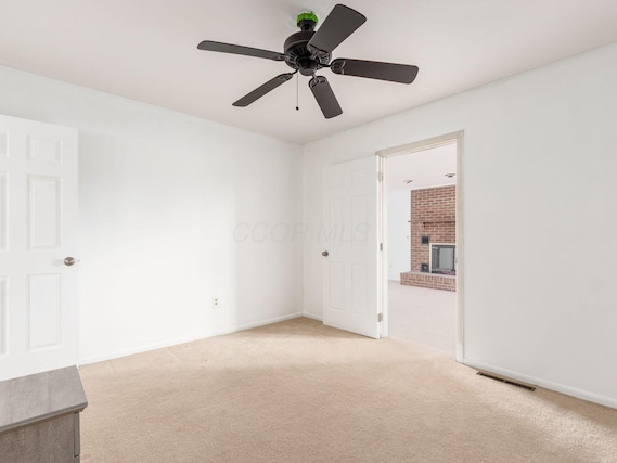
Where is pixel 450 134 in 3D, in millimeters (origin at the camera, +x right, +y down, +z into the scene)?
(1328, -905, 3134)

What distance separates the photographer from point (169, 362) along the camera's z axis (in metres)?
2.97

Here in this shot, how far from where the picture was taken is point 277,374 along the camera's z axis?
2.77 m

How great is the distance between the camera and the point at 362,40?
220 cm

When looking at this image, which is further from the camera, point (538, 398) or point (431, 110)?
point (431, 110)

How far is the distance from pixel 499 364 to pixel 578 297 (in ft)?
2.70

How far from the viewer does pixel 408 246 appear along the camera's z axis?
840 cm

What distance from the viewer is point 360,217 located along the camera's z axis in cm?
390

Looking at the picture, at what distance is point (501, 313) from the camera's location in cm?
282

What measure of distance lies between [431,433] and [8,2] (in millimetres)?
3447

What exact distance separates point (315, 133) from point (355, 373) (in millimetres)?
2846

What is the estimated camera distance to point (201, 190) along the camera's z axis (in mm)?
3664

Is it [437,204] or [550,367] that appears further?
[437,204]

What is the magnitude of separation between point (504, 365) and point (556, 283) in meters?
0.80

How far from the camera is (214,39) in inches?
85.3

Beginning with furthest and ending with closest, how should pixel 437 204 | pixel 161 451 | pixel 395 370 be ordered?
1. pixel 437 204
2. pixel 395 370
3. pixel 161 451

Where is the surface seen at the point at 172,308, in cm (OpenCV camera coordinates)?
(-142, 81, 344)

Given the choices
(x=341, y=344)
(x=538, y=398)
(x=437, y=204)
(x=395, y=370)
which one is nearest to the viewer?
(x=538, y=398)

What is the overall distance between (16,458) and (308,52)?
7.02ft

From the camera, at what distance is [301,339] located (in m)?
3.66

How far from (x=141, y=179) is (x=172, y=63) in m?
1.24

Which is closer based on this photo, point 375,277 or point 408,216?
point 375,277

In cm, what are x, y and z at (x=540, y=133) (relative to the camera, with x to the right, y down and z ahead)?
(179, -75, 260)
